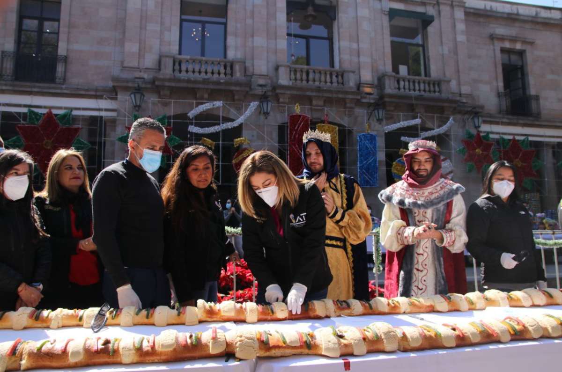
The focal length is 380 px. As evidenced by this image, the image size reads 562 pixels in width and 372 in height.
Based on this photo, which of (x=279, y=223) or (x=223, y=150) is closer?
(x=279, y=223)

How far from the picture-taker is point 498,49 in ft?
53.1

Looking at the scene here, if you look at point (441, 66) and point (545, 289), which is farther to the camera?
point (441, 66)

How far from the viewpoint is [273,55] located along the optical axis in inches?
516

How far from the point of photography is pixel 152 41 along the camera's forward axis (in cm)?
1247

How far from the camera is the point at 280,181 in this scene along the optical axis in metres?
2.32

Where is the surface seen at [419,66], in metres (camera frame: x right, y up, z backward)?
(5.62, 4.84, -15.53)

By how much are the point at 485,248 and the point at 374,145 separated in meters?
10.0

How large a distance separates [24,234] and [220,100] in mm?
10296

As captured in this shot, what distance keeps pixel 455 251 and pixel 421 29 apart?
14.8 metres

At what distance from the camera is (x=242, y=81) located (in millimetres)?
12266

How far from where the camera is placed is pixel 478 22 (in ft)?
53.1

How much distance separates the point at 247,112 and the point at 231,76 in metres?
1.55

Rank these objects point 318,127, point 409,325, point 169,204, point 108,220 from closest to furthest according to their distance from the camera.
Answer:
point 409,325 < point 108,220 < point 169,204 < point 318,127

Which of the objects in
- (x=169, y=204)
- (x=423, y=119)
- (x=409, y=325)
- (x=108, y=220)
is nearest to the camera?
(x=409, y=325)

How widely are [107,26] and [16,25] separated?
2774 millimetres

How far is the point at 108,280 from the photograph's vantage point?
2.47m

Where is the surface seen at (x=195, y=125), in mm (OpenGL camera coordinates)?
(-3015, 2136, -13453)

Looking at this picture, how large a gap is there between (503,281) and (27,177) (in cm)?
383

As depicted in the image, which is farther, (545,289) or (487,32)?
(487,32)

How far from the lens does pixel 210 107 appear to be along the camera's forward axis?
12.2 meters

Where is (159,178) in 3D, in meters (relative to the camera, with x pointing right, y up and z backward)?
(-3.92, 0.24, -12.41)

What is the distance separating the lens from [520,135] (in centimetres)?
1561
